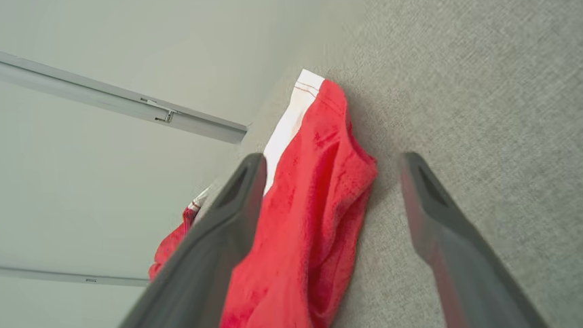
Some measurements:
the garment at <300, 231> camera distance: 0.185 m
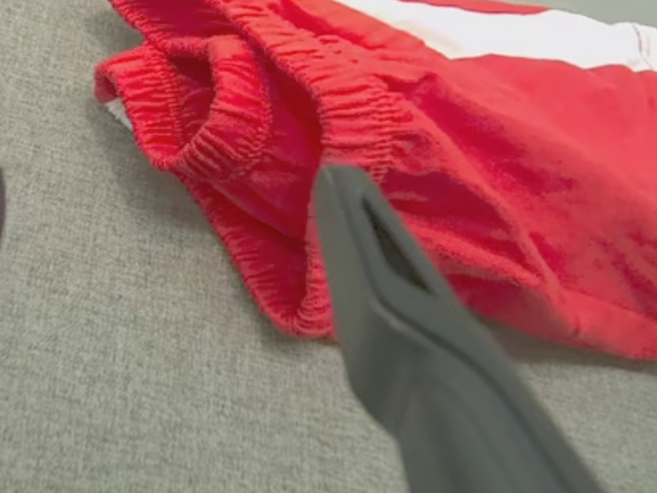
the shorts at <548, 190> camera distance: 0.216 m
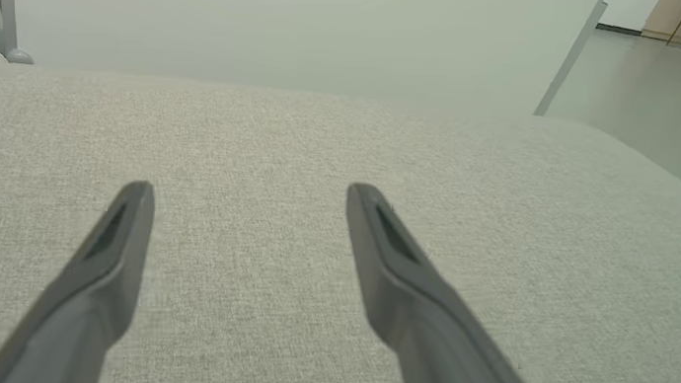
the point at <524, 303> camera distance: 0.299 m
